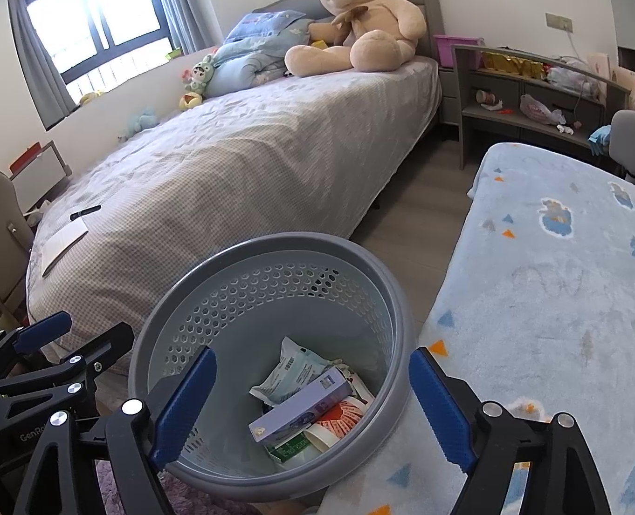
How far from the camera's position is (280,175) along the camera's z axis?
595 mm

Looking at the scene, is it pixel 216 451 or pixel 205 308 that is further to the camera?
pixel 205 308

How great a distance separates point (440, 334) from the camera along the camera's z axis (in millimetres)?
214

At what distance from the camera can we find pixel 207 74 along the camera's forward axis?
4.582ft

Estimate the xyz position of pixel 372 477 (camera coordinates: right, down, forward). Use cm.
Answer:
(3.7, 14.4, 14.5)

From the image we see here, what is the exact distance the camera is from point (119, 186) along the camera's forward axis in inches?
21.19

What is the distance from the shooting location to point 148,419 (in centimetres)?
6.3

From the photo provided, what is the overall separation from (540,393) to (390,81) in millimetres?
1027

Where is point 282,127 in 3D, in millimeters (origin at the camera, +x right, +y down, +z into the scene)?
(-76, -287, 580)

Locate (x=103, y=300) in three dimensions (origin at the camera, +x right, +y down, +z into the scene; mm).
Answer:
(-338, 63, 357)

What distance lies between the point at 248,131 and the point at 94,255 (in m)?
0.39

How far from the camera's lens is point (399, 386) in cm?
16.5

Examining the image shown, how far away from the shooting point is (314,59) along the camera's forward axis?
1.08 meters

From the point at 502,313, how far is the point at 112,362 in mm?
289

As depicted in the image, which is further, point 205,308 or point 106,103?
point 106,103

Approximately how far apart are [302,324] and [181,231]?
0.26m

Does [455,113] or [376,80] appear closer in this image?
[376,80]

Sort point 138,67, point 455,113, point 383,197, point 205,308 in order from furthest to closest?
point 138,67 > point 455,113 > point 383,197 > point 205,308

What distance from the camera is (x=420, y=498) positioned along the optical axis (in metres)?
0.12

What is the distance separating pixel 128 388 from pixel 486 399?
0.30 metres

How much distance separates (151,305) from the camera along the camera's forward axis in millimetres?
427

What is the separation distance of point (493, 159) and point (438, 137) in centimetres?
127.9

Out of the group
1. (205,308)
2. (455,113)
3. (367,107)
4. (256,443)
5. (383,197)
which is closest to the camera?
(205,308)
